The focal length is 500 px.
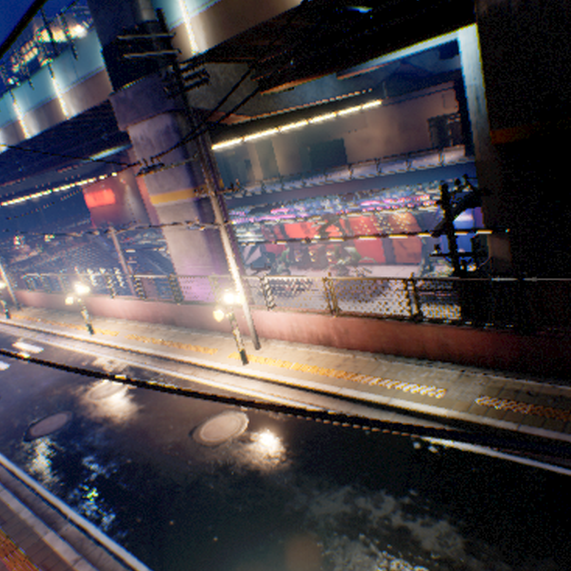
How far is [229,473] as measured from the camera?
417 inches

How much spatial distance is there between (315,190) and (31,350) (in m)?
26.7

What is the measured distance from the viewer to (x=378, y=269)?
3997 cm

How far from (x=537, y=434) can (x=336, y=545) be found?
417cm

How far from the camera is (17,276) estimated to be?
38.2 metres

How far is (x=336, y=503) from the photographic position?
9053 mm

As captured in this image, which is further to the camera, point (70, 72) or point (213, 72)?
point (70, 72)

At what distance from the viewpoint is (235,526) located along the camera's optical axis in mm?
9091

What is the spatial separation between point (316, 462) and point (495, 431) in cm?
354

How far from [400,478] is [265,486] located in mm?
2654

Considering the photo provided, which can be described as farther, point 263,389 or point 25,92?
point 25,92

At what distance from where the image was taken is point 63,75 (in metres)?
22.4

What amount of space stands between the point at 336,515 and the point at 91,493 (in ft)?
19.0

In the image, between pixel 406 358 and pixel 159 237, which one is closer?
pixel 406 358

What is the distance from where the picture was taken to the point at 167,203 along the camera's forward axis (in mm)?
19822

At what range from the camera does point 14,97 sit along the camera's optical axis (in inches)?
1029

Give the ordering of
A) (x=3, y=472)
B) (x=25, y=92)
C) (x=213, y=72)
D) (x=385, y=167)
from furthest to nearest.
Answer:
(x=385, y=167), (x=25, y=92), (x=213, y=72), (x=3, y=472)

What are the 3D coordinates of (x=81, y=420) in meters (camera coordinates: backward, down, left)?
(-14.60, 4.02, 6.09)

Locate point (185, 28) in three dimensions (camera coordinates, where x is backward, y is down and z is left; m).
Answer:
(-16.61, -8.63, 3.38)

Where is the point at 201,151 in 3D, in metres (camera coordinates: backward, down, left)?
(-13.99, -3.79, 2.41)

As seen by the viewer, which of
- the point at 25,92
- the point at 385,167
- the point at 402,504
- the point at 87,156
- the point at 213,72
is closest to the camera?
the point at 402,504

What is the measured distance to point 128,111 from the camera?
62.3ft

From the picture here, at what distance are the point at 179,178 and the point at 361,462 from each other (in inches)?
505
